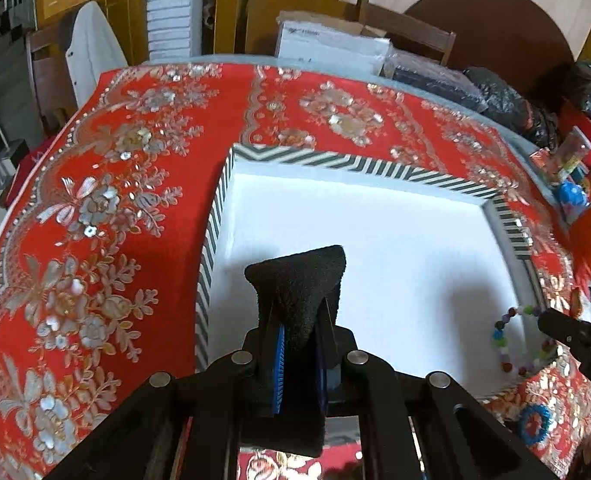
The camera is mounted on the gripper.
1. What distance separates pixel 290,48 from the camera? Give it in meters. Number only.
0.50
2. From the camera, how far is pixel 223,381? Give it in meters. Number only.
0.07
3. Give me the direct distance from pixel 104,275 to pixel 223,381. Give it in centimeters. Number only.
17
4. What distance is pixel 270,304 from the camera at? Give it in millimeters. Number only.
110
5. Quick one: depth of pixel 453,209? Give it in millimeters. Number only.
279
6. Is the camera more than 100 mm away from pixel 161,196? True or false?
true
